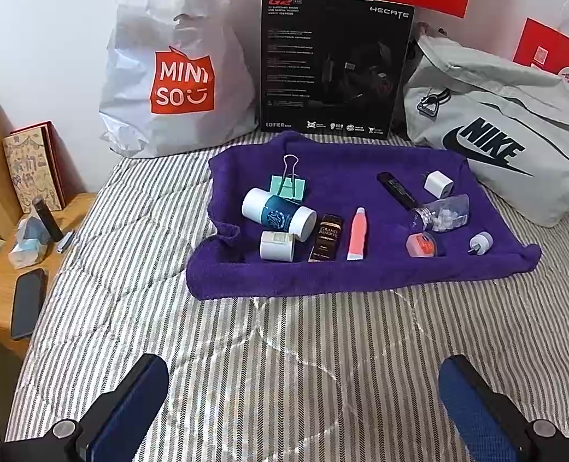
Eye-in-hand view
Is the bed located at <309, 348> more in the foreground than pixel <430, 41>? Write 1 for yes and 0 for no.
1
